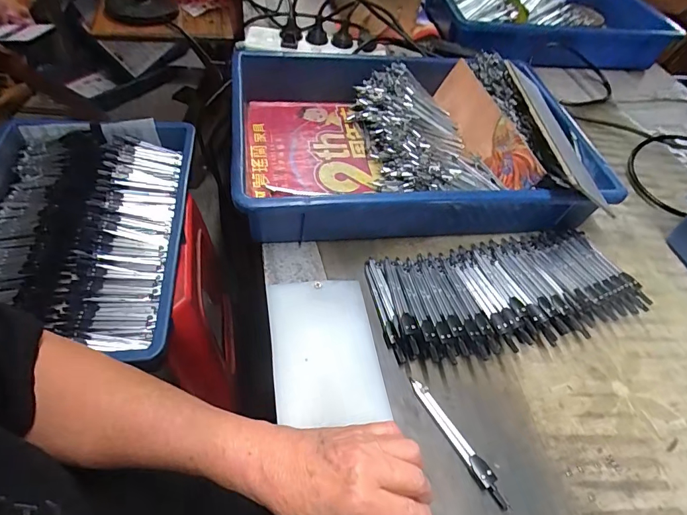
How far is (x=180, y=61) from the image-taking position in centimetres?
126.3

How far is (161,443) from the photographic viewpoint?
27.8 centimetres

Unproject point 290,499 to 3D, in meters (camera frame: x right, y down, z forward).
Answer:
(-0.033, 0.152, 0.261)

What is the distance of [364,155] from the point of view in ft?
1.78

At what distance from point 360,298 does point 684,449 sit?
31.4 cm

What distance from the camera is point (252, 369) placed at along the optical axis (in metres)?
0.86

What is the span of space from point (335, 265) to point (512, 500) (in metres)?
0.26

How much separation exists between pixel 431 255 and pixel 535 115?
190 mm

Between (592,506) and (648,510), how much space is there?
0.152 ft

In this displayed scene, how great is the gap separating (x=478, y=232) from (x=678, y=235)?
23.5 centimetres

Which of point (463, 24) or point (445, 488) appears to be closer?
point (445, 488)

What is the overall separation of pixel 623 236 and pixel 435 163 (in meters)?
0.26

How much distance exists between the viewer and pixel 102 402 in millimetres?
279

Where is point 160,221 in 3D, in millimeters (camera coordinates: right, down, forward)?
(-267, -53, 605)

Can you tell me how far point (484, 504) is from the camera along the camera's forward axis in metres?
0.32

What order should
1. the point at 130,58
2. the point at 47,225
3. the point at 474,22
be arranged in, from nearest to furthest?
1. the point at 47,225
2. the point at 474,22
3. the point at 130,58

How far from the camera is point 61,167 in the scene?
1.973ft

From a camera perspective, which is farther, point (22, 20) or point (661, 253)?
point (22, 20)

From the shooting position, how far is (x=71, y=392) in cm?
27.8

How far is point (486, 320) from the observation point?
38.9 cm

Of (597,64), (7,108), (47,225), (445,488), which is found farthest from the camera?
(7,108)

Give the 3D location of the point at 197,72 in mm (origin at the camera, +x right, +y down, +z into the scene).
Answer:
(-446, -565, 1265)

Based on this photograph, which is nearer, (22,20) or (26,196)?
(26,196)
